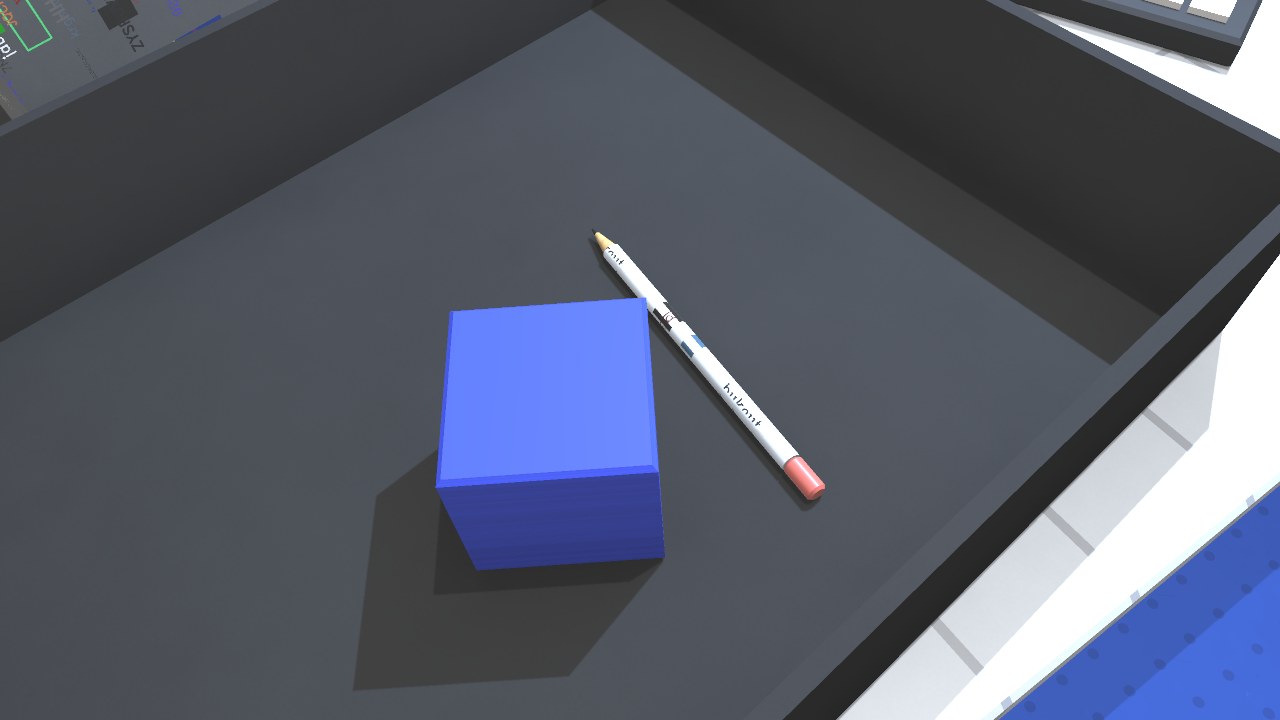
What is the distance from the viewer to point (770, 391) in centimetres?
32.3

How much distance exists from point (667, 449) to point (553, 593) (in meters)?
0.060

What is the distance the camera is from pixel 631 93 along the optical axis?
41.3 centimetres

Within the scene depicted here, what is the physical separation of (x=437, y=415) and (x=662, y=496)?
0.083 m

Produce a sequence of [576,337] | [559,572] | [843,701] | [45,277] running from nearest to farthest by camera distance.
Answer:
[843,701] < [576,337] < [559,572] < [45,277]

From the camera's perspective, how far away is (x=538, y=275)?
357 millimetres

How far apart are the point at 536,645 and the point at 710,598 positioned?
2.07 inches

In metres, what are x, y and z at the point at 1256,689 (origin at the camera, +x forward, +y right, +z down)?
(1.090, 0.704, 0.376)

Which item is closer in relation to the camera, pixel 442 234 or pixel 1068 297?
pixel 1068 297

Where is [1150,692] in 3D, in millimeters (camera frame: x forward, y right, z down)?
(1094, 585, 381)

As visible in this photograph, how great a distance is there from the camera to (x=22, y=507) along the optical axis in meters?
0.312

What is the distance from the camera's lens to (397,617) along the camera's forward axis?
0.932 ft

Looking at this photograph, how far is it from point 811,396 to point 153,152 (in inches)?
9.92

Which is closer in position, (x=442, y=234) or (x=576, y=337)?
(x=576, y=337)

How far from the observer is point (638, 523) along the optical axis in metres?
0.269

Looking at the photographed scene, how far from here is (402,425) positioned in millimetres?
323

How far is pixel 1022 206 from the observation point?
0.362 m
